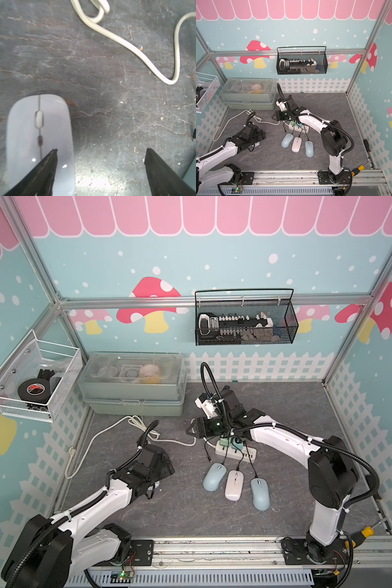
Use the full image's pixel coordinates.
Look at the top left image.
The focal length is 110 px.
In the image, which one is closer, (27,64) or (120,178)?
(27,64)

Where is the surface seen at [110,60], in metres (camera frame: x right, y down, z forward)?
(0.018, -0.050, 0.155)

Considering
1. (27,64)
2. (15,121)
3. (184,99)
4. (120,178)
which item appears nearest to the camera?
(15,121)

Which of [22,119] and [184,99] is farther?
[184,99]

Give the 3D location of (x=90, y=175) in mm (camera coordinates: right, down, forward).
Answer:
(-9, 89, 136)

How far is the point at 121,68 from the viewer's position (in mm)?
160

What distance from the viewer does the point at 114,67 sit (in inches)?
6.16

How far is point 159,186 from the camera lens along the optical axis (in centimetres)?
7.8

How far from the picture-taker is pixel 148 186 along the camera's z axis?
0.520ft

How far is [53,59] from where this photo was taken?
0.134m

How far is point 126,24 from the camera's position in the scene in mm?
168

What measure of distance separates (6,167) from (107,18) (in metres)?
0.208

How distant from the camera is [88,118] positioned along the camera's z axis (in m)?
0.141

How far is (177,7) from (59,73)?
0.839ft

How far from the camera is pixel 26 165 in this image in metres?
0.106

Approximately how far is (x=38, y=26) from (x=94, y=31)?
70 millimetres

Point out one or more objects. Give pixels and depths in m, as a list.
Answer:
- pale wireless mouse (39, 128): 0.111 m
- tabletop (111, 101): 0.152 m

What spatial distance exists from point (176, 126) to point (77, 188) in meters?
0.173
